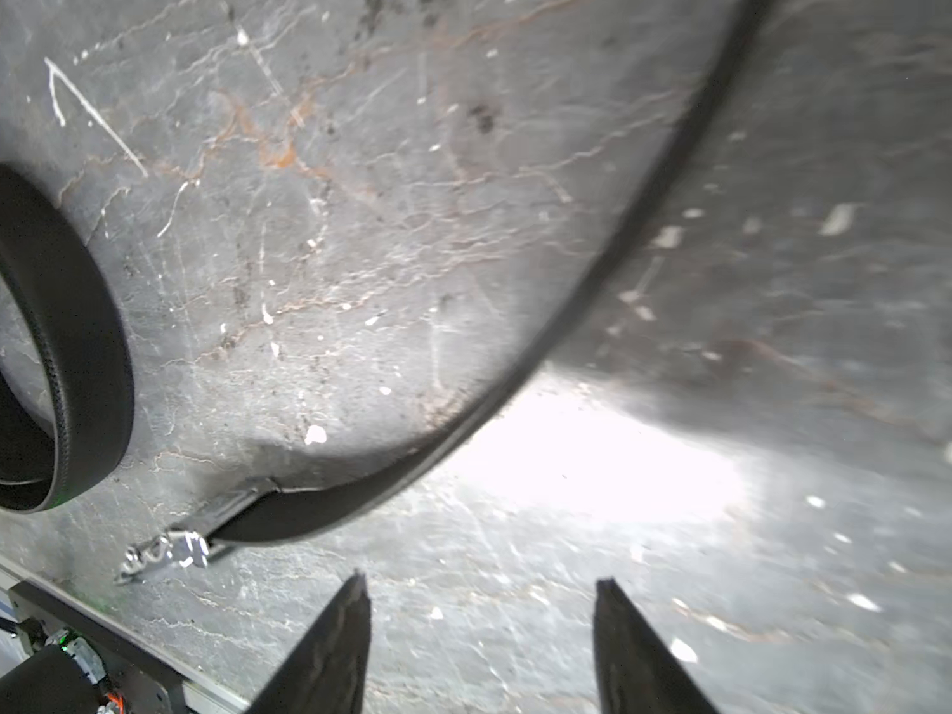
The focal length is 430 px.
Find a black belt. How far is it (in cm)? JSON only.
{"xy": [28, 469], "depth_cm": 25.9}
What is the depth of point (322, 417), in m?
0.183
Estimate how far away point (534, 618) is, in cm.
16.9
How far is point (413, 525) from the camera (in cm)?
18.0
